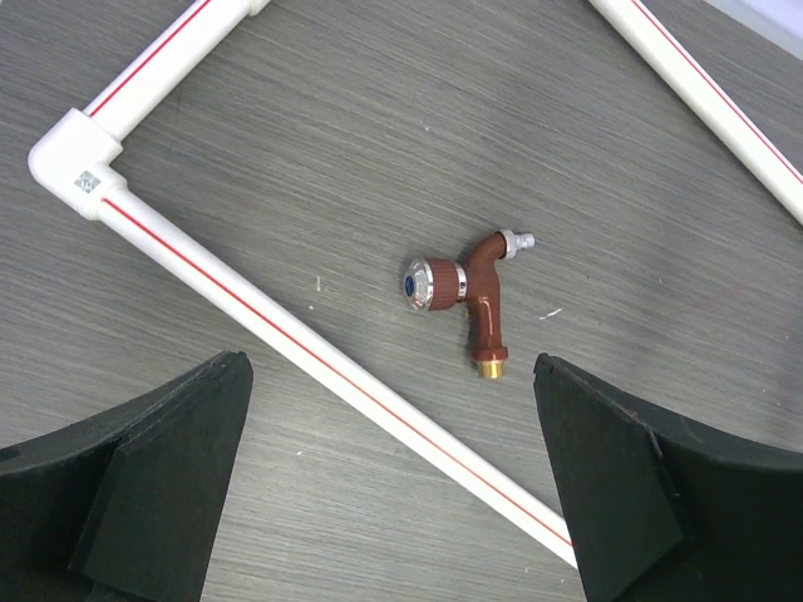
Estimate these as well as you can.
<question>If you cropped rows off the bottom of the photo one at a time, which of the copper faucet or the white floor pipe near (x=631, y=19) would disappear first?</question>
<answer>The copper faucet</answer>
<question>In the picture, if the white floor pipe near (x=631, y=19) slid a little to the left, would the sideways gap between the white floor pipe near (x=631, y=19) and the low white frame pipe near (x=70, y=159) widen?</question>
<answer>No</answer>
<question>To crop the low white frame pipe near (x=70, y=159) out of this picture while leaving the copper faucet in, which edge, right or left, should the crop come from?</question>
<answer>Left</answer>
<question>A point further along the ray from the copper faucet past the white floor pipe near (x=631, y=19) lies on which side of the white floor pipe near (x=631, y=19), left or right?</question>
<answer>Right</answer>
